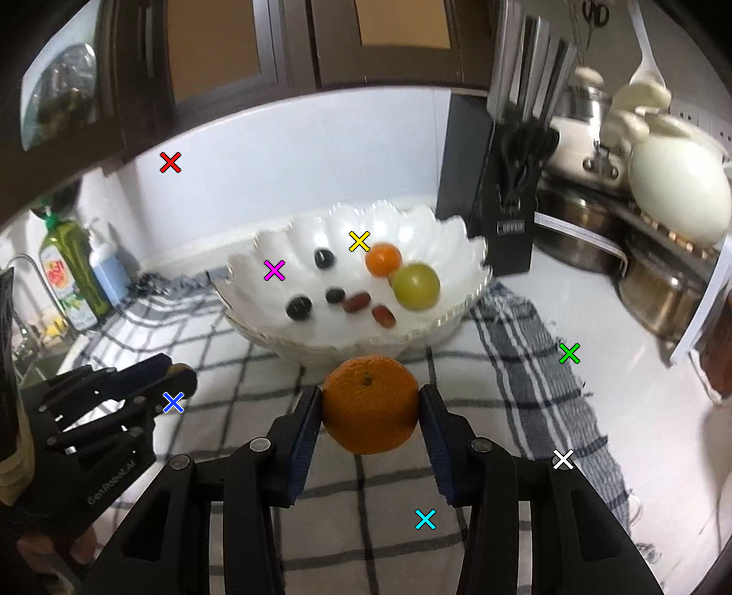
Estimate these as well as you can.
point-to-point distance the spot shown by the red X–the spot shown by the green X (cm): 60.4
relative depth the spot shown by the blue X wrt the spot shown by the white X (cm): 7.1
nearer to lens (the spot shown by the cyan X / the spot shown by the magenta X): spot shown by the cyan X
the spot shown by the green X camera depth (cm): 22.9
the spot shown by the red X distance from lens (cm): 32.2
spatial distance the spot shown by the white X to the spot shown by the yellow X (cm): 36.7
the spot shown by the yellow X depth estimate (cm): 39.0
